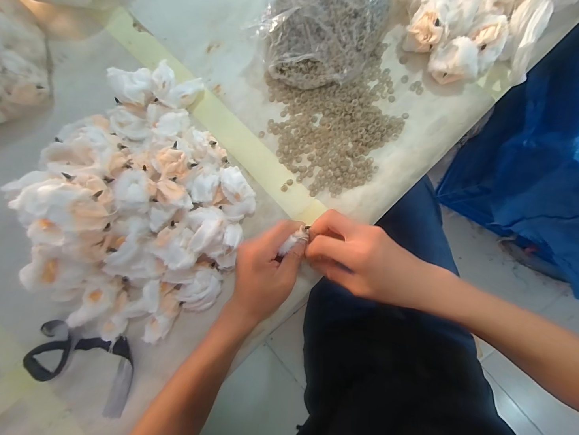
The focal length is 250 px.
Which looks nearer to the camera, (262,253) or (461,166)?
(262,253)

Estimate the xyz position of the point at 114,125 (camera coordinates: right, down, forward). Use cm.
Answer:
(-23.9, -12.5, 34.1)

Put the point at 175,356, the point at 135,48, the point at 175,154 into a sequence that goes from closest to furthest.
the point at 175,154, the point at 175,356, the point at 135,48

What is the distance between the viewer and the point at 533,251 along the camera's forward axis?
954 millimetres

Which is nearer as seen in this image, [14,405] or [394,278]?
[394,278]

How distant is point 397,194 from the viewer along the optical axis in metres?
0.334

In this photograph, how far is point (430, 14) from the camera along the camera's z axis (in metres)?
0.302

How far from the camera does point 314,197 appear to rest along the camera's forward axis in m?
0.344

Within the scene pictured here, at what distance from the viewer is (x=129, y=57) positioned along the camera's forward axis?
392 mm

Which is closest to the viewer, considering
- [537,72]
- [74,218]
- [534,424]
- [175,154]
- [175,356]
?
[74,218]

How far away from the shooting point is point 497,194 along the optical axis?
0.674 meters

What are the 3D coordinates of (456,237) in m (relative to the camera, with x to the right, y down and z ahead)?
(0.656, 0.080, 0.979)

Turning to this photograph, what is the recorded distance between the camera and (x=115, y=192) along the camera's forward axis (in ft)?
0.894

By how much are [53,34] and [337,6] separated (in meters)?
0.439

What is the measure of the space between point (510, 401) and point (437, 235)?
1.044 m

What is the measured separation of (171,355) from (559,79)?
0.996 meters

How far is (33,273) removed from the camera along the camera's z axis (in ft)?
0.935

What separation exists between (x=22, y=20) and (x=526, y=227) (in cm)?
117.3

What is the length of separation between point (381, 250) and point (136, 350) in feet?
1.143

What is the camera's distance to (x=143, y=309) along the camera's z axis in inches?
12.29

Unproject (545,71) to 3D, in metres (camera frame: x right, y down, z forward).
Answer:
(0.655, -0.374, 0.638)

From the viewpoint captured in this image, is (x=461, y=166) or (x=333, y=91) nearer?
(x=333, y=91)

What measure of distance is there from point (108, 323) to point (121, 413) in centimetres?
12.1
